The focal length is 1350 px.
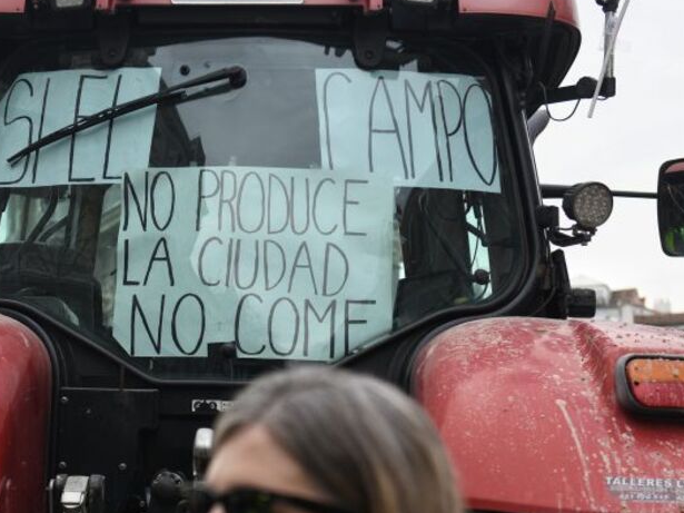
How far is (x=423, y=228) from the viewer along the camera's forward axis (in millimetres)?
3583

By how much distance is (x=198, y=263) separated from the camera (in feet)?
11.3

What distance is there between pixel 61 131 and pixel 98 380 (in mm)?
726

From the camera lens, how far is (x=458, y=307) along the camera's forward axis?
355 cm

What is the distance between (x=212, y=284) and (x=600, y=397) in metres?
1.11

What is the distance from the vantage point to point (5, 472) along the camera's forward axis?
2.84 m

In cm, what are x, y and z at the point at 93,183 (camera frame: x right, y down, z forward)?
(-67, -20, 361)

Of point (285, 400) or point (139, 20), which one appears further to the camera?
point (139, 20)

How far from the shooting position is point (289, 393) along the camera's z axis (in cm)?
149

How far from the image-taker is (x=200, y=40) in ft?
12.4

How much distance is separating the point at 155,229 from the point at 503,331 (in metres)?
0.98

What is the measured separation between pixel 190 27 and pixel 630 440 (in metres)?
1.80

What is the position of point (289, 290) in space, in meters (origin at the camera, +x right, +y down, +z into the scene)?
(-0.13, 0.09, 3.43)

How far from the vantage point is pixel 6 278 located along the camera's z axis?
3.65m

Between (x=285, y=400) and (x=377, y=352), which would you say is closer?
(x=285, y=400)

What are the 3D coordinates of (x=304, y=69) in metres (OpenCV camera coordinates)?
(-0.10, -0.51, 3.73)

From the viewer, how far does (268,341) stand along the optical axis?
3419 mm

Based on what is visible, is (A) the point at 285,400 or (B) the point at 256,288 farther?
(B) the point at 256,288

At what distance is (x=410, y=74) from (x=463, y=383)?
4.07ft

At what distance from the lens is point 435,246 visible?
3594 millimetres

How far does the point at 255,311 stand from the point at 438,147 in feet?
2.30
